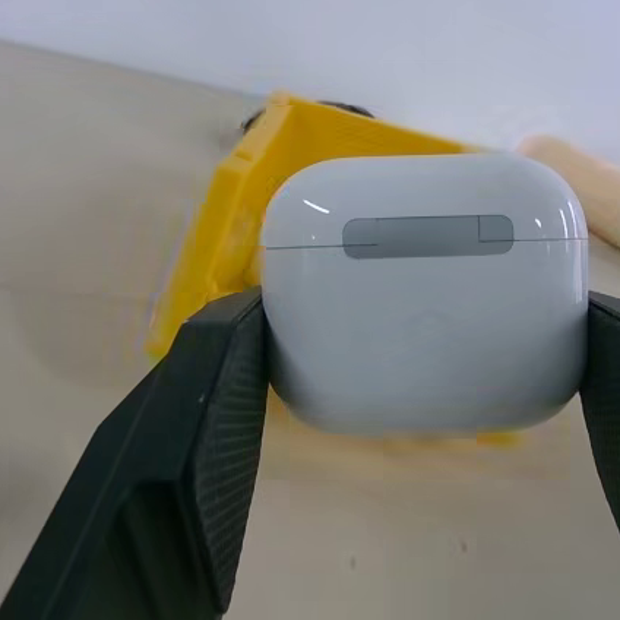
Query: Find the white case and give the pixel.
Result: (427, 293)
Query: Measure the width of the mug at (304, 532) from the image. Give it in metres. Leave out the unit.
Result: mug not found
